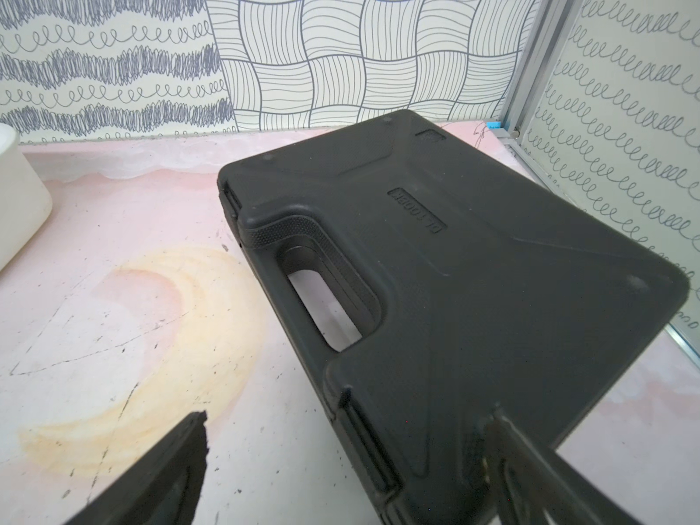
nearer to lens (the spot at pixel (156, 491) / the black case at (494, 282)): the spot at pixel (156, 491)
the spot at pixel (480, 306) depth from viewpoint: 5.6in
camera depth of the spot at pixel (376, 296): 5.8in
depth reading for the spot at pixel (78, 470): 5.9in
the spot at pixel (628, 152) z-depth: 12.3in
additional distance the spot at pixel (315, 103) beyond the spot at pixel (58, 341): 8.3in
